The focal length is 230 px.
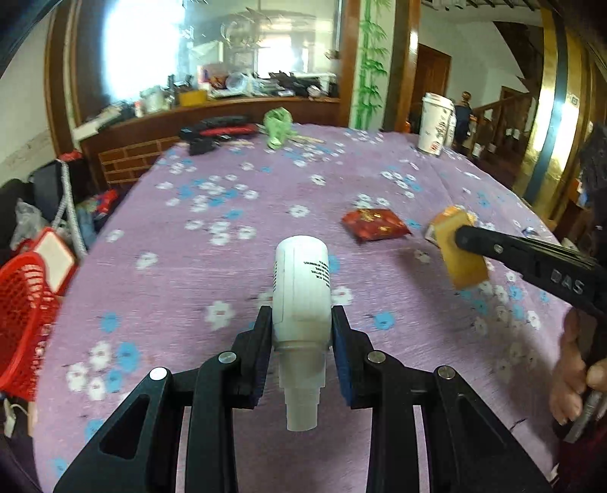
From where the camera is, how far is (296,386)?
92 millimetres

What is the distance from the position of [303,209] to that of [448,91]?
17.644 feet

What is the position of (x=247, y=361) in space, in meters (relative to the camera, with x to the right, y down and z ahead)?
(-0.020, 0.040, 0.076)

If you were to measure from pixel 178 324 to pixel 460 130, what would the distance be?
3190 mm

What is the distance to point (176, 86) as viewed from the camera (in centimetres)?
67.2

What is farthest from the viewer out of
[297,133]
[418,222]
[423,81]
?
[423,81]

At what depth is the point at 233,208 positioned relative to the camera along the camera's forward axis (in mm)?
289

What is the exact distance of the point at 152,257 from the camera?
0.21 meters

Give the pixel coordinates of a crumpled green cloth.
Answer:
[279,125]

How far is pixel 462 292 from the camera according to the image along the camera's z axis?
7.86 inches

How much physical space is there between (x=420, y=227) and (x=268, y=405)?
0.27 m

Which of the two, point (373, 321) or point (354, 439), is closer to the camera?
point (354, 439)

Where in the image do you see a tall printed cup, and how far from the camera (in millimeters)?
[435, 123], 493 millimeters

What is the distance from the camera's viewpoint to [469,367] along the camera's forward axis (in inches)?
5.51

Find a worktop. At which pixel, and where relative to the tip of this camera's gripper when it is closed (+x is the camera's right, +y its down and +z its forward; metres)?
(235, 266), offset (-0.063, -0.022, 0.085)

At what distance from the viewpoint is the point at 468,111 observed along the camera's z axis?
6.134ft

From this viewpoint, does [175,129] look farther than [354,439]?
Yes

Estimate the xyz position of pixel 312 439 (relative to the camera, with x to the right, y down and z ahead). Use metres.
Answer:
(0.006, 0.116, 0.110)

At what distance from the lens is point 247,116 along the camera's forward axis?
497mm

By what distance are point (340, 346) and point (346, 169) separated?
37.3 centimetres
